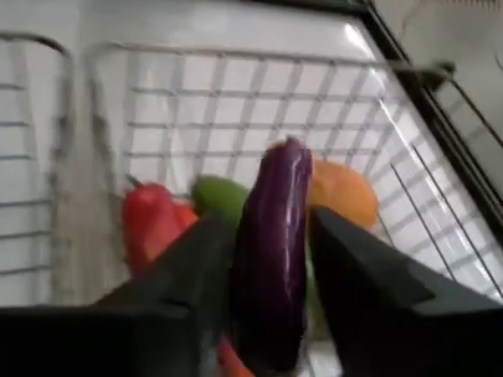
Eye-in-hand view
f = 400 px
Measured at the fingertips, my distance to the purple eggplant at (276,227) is 0.8in.
